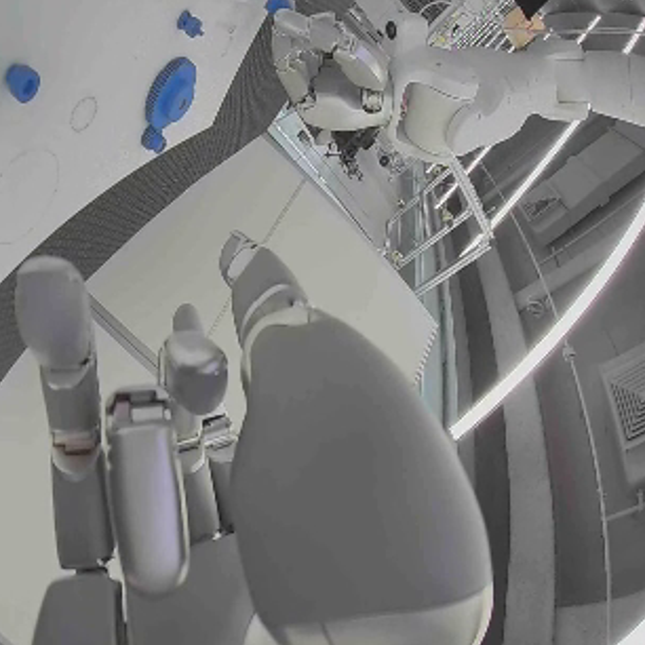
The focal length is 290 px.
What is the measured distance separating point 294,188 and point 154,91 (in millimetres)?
1214

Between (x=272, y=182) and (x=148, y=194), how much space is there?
3.366 feet

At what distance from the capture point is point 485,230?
137.7 cm

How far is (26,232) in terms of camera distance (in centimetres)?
13.7

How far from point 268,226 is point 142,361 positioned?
2.426 feet

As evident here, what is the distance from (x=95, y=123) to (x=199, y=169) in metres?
0.351

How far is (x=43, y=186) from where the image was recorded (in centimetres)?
13.4

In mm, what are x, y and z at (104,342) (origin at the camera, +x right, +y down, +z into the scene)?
(-772, 40, 819)

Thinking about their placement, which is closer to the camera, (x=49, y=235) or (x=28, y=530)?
(x=49, y=235)

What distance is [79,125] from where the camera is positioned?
0.138 metres

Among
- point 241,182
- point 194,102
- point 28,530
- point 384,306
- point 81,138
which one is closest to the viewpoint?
point 81,138

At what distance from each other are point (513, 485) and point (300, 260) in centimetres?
216.5

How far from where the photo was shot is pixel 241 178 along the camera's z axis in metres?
1.207

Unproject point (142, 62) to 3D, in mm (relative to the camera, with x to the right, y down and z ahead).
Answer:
(-129, -169, 160)

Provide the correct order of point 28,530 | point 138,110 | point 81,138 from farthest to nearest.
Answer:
point 28,530, point 138,110, point 81,138

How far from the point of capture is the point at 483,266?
3.233 meters

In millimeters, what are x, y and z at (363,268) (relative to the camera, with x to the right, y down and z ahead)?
(207, -214, 1428)

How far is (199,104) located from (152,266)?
840mm

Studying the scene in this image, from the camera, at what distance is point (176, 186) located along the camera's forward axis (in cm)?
42.9

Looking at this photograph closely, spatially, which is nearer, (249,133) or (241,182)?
(249,133)

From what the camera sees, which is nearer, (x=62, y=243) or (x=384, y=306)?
(x=62, y=243)

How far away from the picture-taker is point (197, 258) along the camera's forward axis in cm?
109.4

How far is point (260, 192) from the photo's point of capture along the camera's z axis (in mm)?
1263
